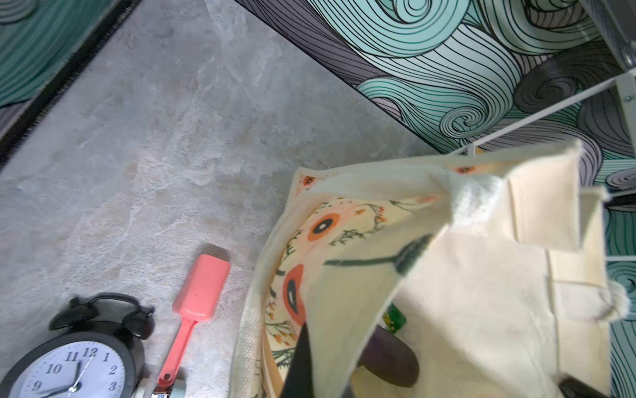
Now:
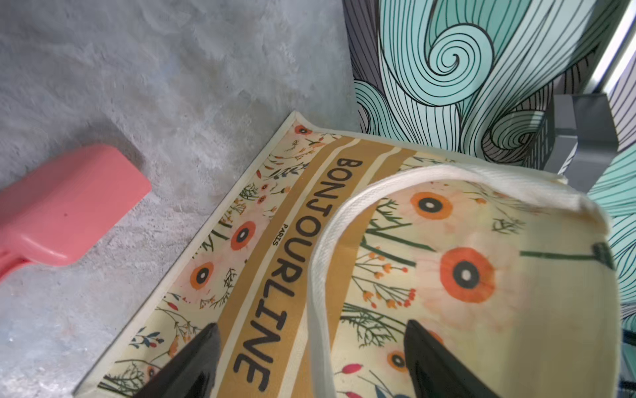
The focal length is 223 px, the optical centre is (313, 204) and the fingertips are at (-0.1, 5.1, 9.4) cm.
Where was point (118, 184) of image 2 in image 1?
[212, 270]
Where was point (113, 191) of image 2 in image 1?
[212, 275]
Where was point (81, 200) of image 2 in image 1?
[200, 285]
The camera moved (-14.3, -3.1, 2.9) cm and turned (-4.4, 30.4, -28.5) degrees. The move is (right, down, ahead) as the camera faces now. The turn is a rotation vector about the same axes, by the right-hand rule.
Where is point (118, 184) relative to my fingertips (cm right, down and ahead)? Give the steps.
In image 1: (212, 270)
Lens distortion: small
With the camera's turn undone = (212, 270) rotated by (4.4, -30.4, 28.5) degrees = (-28, 156)
Parallax in x = -28 − 118 = -146 px
Pixels from centre = -28 − 313 = -341 px
Depth = (focal length × move right − pixels from centre × move ahead) ÷ parallax = (223 × (-14.3) − (-341) × 2.9) ÷ (-146) = (-3188.9 − (-988.9)) ÷ (-146) = -2200 ÷ (-146) = 15.1 cm
Right of the camera = (x − centre x) × depth ÷ focal length = (118 − 313) × 15.1 ÷ 223 = -13.2 cm
Down from the camera = (y − centre y) × depth ÷ focal length = (184 − 204) × 15.1 ÷ 223 = -1.4 cm
Offset = (right, down, depth) − fingertips = (-13.2, -1.4, 15.1) − (-0.1, 5.1, 9.4) = (-13.1, -6.5, 5.7) cm
Between the fingers? no
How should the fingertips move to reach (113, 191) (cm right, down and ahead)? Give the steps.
In image 1: (212, 275)
Lens distortion: small
With the camera's turn undone = (212, 275) rotated by (4.4, -30.4, 28.5) degrees = (-32, 163)
Parallax in x = -32 − 113 = -145 px
Pixels from centre = -32 − 313 = -345 px
Depth = (focal length × move right − pixels from centre × move ahead) ÷ parallax = (223 × (-14.3) − (-345) × 2.9) ÷ (-145) = (-3188.9 − (-1000.5)) ÷ (-145) = -2188.4 ÷ (-145) = 15.1 cm
Right of the camera = (x − centre x) × depth ÷ focal length = (113 − 313) × 15.1 ÷ 223 = -13.5 cm
Down from the camera = (y − centre y) × depth ÷ focal length = (191 − 204) × 15.1 ÷ 223 = -0.9 cm
Offset = (right, down, depth) − fingertips = (-13.5, -0.9, 15.1) − (-0.1, 5.1, 9.4) = (-13.4, -6.0, 5.7) cm
Between the fingers? no
